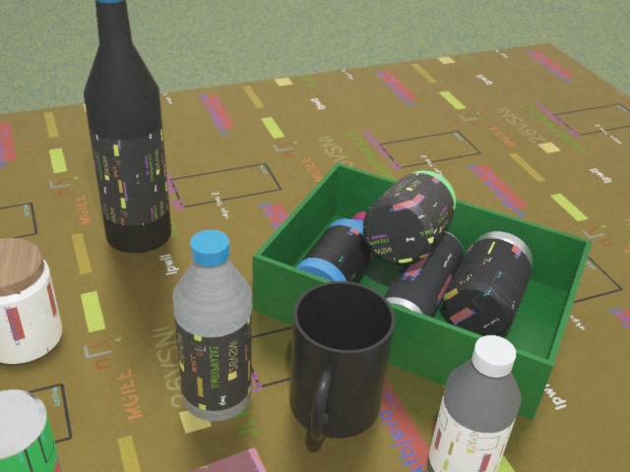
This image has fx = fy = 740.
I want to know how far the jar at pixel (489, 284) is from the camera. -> The depth is 722 mm.
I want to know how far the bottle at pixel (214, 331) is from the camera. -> The depth is 597 mm.
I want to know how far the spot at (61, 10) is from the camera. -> The depth is 3682 mm.
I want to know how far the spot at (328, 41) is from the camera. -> The depth is 3552 mm.
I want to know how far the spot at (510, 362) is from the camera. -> The depth is 540 mm.
